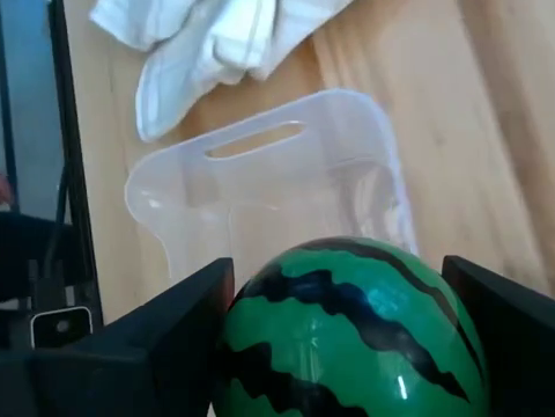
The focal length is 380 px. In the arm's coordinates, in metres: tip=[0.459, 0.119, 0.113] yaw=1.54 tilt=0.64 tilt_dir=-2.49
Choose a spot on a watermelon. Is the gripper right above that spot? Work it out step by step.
Watermelon: at (352, 319)
Spot straight below the gripper: (342, 275)
Offset right in the picture ≈ 0.016 m
Offset up in the picture ≈ -0.007 m
Picture right, in the arm's axes = (cos(yaw), sin(yaw)) = (cos(1.54), sin(1.54)) = (0.031, 1.000)
Picture up, in the arm's axes = (-sin(yaw), cos(yaw)) = (-1.000, 0.031)
Move = offset right * picture right + offset up * picture up = 0.016 * (0.031, 1.000) + (-0.007) * (-1.000, 0.031) = (0.007, 0.016) m
New position = tip + move = (0.459, 0.119) + (0.007, 0.016) = (0.466, 0.135) m
Length of the move = sqrt(0.007^2 + 0.016^2) = 0.017 m
Lined up (within 0.02 m)? 0.017 < 0.02, so yes
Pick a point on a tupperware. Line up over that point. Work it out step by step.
Tupperware: at (275, 184)
Spot straight below the gripper: (342, 275)
Offset right in the picture ≈ -0.086 m
Offset up in the picture ≈ 0.052 m
Picture right, in the arm's axes = (cos(yaw), sin(yaw)) = (cos(1.54), sin(1.54)) = (0.031, 1.000)
Picture up, in the arm's axes = (-sin(yaw), cos(yaw)) = (-1.000, 0.031)
Move = offset right * picture right + offset up * picture up = -0.086 * (0.031, 1.000) + 0.052 * (-1.000, 0.031) = (-0.055, -0.084) m
New position = tip + move = (0.459, 0.119) + (-0.055, -0.084) = (0.404, 0.035) m
Length of the move = sqrt((-0.055)^2 + (-0.084)^2) = 0.100 m
Lined up before the move (within 0.02 m)? 0.100 >= 0.02, so no
